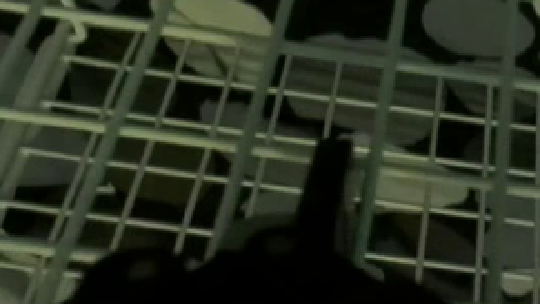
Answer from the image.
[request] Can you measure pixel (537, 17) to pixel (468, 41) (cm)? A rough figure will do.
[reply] 4
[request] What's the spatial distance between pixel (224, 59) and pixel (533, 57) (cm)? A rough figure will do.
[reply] 16
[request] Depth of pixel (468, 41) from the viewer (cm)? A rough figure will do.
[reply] 35
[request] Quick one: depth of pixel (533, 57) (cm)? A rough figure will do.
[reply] 35
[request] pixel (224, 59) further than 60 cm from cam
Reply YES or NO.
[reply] NO.
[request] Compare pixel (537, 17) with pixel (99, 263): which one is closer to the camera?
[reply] pixel (99, 263)
